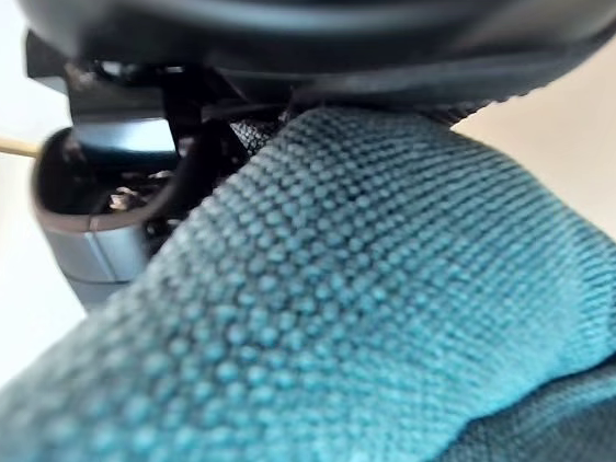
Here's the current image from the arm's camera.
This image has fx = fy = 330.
what depth is the spot at pixel (238, 454) at
1. 0.019 m
2. 0.040 m
2

Along the viewing direction, how far away is the spot at pixel (134, 266)?
1. 0.088 m
2. 0.061 m
3. 0.043 m
4. 0.127 m
2

Quick check: how far is the spot at pixel (238, 454) from the spot at pixel (394, 33)?
1. 0.418 m
2. 0.058 m
3. 0.113 m
4. 0.217 m
2

So which is further, the spot at pixel (238, 461) or the spot at pixel (193, 161)?
1. the spot at pixel (193, 161)
2. the spot at pixel (238, 461)
1

